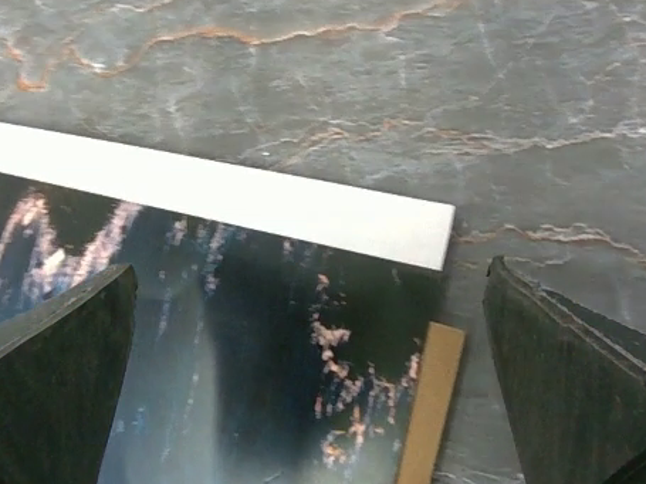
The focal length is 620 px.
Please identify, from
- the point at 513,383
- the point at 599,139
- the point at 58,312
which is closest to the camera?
the point at 58,312

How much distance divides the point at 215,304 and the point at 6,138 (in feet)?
0.327

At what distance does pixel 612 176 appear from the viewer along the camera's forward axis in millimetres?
151

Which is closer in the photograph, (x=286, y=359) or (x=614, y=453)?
(x=614, y=453)

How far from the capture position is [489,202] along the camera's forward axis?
158 millimetres

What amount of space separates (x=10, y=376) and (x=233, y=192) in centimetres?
9.9

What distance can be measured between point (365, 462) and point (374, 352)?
27 mm

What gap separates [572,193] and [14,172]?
0.174 meters

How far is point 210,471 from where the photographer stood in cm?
17.1

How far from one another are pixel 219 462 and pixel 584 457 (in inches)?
4.11

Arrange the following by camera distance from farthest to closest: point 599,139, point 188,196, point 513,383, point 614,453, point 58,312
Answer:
point 188,196 > point 599,139 > point 513,383 > point 58,312 > point 614,453

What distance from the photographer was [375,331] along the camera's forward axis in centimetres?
16.2

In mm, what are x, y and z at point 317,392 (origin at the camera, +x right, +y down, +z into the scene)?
(-2, 39, 164)

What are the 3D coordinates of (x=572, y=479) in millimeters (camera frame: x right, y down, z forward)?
(40, 38, 100)

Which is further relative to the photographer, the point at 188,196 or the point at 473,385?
the point at 188,196

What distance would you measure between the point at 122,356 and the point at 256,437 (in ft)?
0.158

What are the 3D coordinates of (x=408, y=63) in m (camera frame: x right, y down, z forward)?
(0.024, -0.050, 0.170)

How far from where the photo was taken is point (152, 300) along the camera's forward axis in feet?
0.597

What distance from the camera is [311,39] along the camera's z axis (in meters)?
0.179

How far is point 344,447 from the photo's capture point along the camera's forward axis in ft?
0.528

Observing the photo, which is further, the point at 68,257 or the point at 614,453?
the point at 68,257

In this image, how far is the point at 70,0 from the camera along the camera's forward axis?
209 millimetres

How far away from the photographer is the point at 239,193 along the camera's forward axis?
17.8 centimetres
